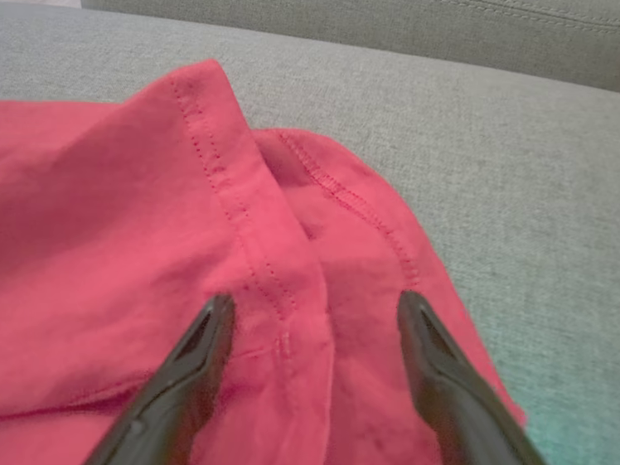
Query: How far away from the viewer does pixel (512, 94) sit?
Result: Around 20.2 centimetres
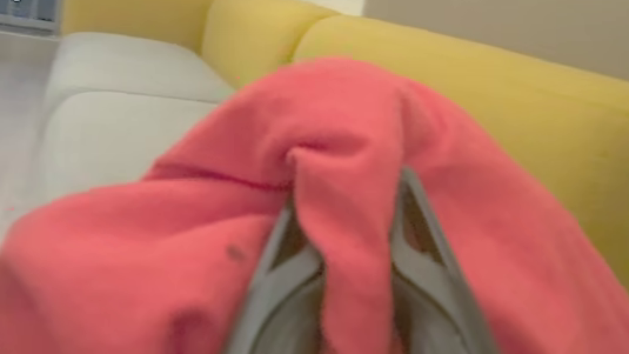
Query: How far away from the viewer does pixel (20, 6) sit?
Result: Around 300.1 centimetres
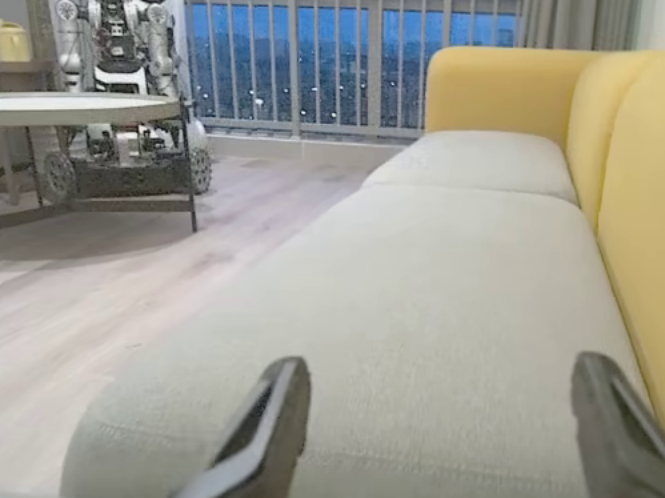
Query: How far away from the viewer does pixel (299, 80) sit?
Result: Around 354.2 centimetres
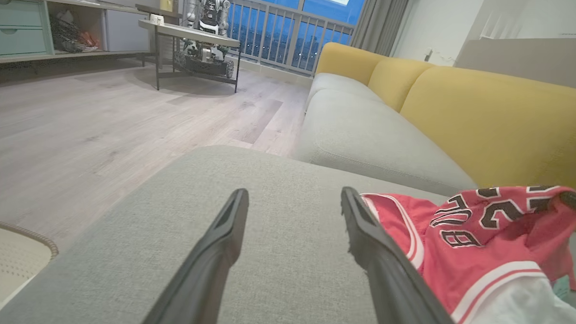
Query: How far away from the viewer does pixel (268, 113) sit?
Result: Around 182.3 centimetres
